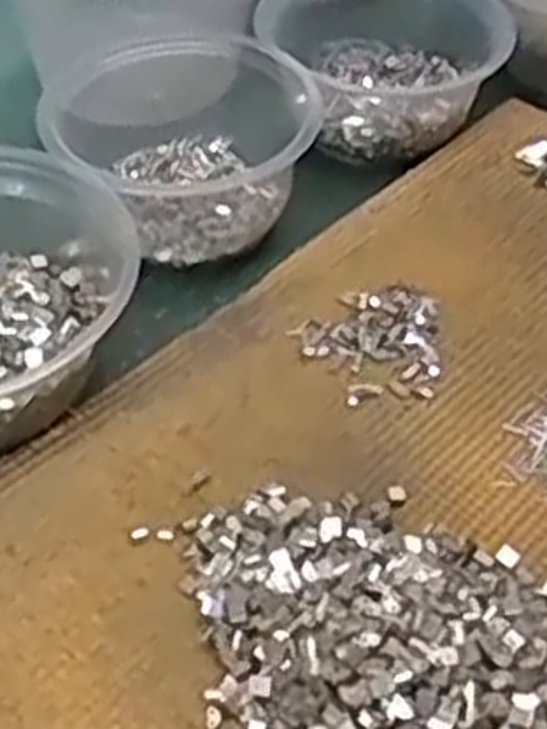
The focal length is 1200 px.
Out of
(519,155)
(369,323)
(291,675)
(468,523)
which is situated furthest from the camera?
(519,155)

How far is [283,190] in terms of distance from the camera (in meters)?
0.518

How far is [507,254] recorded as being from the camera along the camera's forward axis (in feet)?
1.648

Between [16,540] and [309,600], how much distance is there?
0.103 meters

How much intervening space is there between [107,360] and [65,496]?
6.7 centimetres

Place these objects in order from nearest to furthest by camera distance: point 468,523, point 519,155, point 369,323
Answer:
point 468,523 → point 369,323 → point 519,155

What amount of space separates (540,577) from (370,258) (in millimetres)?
156

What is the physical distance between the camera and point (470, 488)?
16.47 inches

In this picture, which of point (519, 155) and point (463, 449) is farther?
point (519, 155)

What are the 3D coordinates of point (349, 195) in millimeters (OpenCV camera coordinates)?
(36, -79, 560)

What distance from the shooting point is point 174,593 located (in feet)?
1.285

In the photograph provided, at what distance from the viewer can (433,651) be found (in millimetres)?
356

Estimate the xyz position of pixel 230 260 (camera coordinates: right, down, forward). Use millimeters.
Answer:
(-18, -45, 515)

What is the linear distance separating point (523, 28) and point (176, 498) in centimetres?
28.9

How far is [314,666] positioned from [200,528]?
70 millimetres

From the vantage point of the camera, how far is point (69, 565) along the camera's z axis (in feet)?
1.312

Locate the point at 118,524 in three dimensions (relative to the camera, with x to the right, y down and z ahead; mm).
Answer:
(-53, 54, 412)

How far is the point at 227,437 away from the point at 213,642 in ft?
0.279

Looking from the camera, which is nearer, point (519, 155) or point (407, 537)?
point (407, 537)

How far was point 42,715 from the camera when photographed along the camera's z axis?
362 millimetres

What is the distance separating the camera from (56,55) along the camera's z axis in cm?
56.8

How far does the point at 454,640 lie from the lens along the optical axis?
0.359 m

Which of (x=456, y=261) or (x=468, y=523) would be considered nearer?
(x=468, y=523)
